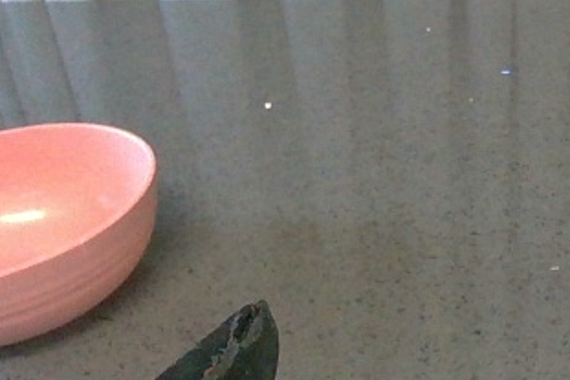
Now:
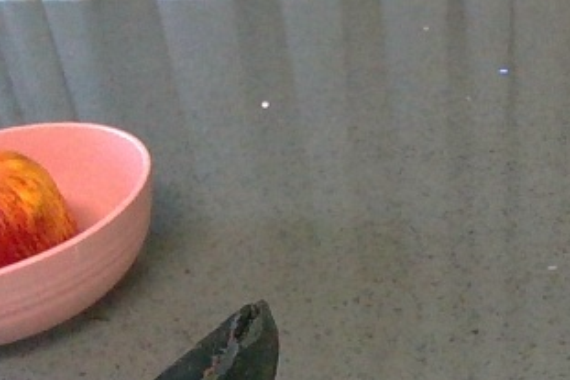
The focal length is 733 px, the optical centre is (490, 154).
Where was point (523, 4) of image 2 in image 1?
[525, 5]
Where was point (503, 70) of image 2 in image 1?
[505, 71]
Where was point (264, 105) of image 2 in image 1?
[267, 106]
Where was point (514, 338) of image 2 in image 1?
[516, 339]
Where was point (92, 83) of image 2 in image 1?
[95, 84]
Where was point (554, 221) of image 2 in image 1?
[556, 222]
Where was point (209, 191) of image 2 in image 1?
[212, 192]
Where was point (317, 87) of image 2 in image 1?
[320, 88]
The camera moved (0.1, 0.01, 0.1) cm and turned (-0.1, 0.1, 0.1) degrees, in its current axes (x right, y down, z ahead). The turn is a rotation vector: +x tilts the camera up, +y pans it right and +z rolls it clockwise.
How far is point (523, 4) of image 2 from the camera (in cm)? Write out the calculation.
Match in image 1: (525, 5)
Lens distortion: small
With the camera's turn undone = (525, 5) rotated by (0.1, -0.1, -0.1) degrees = (523, 4)
Disparity in x = 523 - 523 = 0 px, too small to triangulate
Depth by eye ≈ 67.5 cm
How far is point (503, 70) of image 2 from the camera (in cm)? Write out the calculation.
Match in image 1: (505, 71)
Lens distortion: small
With the camera's turn undone = (505, 71) rotated by (0.1, -0.1, -0.1) degrees = (504, 70)
Disparity in x = 504 - 503 = 1 px, too small to triangulate
Depth by eye ≈ 55.7 cm
